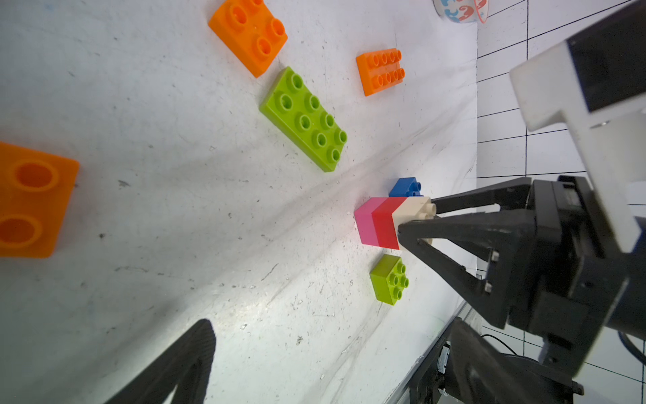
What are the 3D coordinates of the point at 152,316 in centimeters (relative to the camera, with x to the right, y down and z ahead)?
(-8.0, 4.6, 9.9)

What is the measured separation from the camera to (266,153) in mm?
137

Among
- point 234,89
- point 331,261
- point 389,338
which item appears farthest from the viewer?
point 389,338

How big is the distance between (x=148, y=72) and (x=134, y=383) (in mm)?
107

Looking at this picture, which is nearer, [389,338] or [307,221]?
[307,221]

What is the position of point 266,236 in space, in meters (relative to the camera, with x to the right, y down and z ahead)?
(-0.041, 0.019, 0.138)

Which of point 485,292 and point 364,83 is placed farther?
point 364,83

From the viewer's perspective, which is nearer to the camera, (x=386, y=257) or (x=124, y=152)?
(x=124, y=152)

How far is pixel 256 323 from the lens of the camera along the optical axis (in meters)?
0.135

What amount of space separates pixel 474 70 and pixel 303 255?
0.573m

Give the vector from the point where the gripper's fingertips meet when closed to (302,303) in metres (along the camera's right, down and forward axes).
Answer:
(-0.022, 0.016, 0.065)

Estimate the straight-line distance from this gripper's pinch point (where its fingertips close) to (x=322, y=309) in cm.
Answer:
8.5

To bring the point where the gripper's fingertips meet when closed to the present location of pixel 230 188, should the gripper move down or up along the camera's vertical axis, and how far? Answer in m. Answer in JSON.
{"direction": "up", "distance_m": 0.058}

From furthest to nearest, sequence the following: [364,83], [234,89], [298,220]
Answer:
[364,83] → [298,220] → [234,89]

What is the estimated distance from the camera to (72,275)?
3.23 inches

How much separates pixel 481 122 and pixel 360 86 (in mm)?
504

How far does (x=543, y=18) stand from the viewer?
47.9cm

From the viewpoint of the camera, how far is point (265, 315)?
0.139 metres

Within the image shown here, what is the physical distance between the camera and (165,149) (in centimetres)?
10.1

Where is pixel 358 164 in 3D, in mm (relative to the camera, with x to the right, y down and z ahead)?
(22, -32, 205)

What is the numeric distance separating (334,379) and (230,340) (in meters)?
0.106

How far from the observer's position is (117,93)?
89mm

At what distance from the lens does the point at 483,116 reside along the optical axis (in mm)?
561

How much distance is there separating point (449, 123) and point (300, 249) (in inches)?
13.72

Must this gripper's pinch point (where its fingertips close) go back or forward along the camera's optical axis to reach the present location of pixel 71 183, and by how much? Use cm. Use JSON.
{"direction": "back", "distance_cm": 2.0}

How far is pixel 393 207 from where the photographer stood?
0.606 ft

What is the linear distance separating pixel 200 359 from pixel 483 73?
2.367ft
